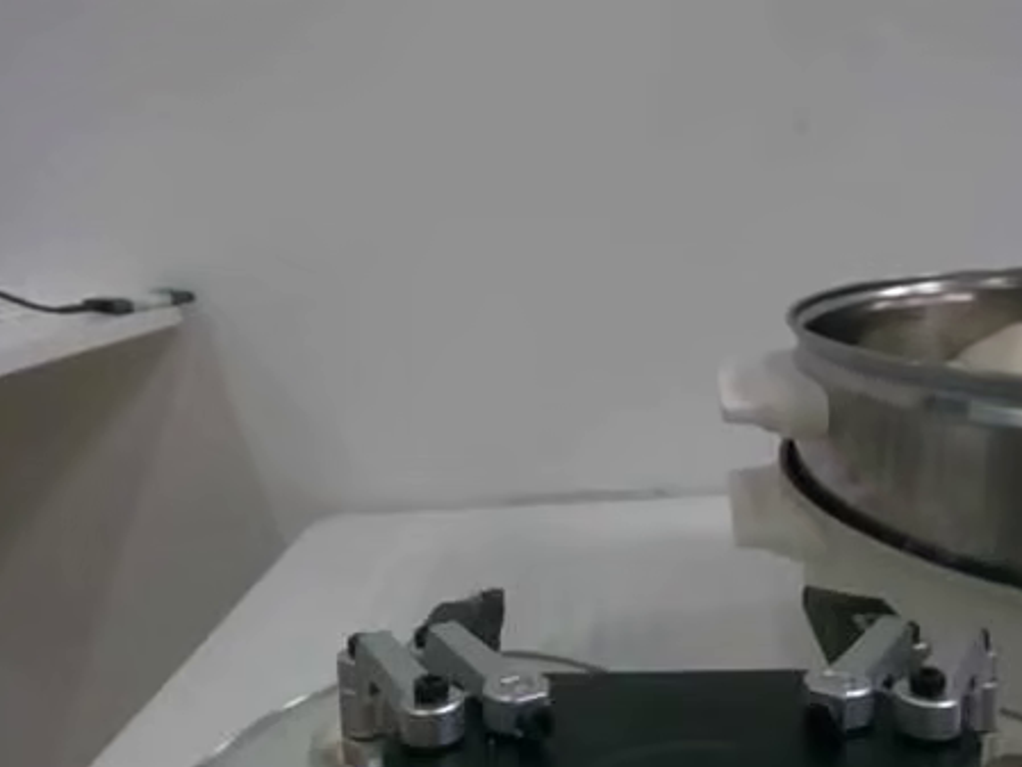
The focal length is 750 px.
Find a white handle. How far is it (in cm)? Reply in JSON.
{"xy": [775, 399], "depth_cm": 32.3}
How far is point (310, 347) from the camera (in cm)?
70.7
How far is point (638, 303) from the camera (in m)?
0.69
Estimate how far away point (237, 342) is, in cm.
70.9
